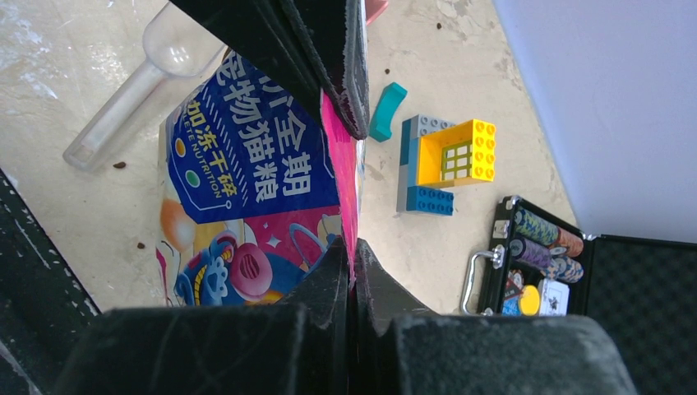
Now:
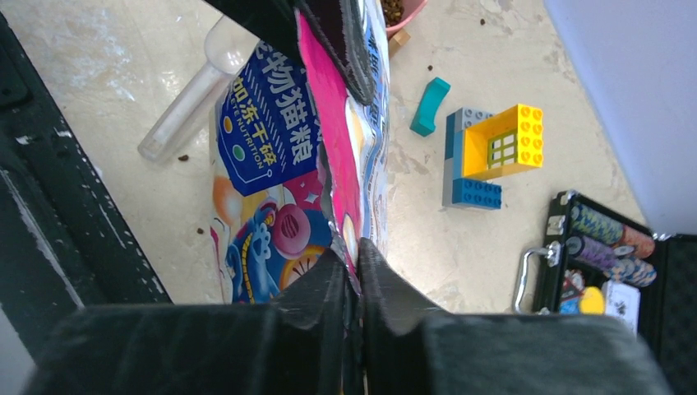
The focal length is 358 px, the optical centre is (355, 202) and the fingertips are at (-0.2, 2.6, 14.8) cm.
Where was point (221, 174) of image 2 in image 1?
[171, 198]
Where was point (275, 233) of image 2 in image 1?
[233, 270]
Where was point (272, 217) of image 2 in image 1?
[230, 253]
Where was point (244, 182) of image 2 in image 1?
[198, 209]
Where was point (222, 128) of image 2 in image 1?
[173, 150]
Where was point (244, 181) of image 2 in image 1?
[198, 208]
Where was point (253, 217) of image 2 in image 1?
[208, 248]
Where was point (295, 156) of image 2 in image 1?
[258, 193]
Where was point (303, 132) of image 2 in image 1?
[269, 169]
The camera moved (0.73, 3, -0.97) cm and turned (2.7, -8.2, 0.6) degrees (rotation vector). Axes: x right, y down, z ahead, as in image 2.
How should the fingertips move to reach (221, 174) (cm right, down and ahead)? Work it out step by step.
Match in image 1: (171, 198)
Lens distortion: small
Corrected for the turn = (171, 198) rotated by (-2.7, 8.2, -0.6) degrees = (232, 216)
Parallax in y = 216 - 174 = 42 px
Pixels from centre = 216 - 202 = 14 px
Depth = (focal length * move down - pixels from centre * move ahead) / parallax = (358 * 3 - 14 * (-0.97)) / 42 = (1074 - (-13.58)) / 42 = 1087.58 / 42 = 25.9 cm
Right of the camera = (x - centre x) * depth / focal length = (221 - 355) * 25.9 / 358 = -9.7 cm
Down from the camera = (y - centre y) * depth / focal length = (174 - 202) * 25.9 / 358 = -2.0 cm
From the fingertips = (right, down, depth) - fingertips = (-9.7, -2.0, 25.9) - (-0.2, 2.6, 14.8) = (-9.5, -4.6, 11.1) cm
Between the fingers? no
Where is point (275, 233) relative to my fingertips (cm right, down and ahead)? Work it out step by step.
Match in image 1: (233, 270)
Lens distortion: small
Corrected for the turn = (233, 270) rotated by (-2.7, 8.2, -0.6) degrees = (288, 286)
Parallax in y = 286 - 233 = 53 px
Pixels from centre = 286 - 202 = 84 px
Depth = (focal length * move down - pixels from centre * move ahead) / parallax = (358 * 3 - 84 * (-0.97)) / 53 = (1074 - (-81.48)) / 53 = 1155.48 / 53 = 21.8 cm
Right of the camera = (x - centre x) * depth / focal length = (275 - 355) * 21.8 / 358 = -4.9 cm
Down from the camera = (y - centre y) * depth / focal length = (233 - 202) * 21.8 / 358 = 1.9 cm
From the fingertips = (right, down, depth) - fingertips = (-4.9, 1.9, 21.8) - (-0.2, 2.6, 14.8) = (-4.7, -0.7, 7.0) cm
Between the fingers? no
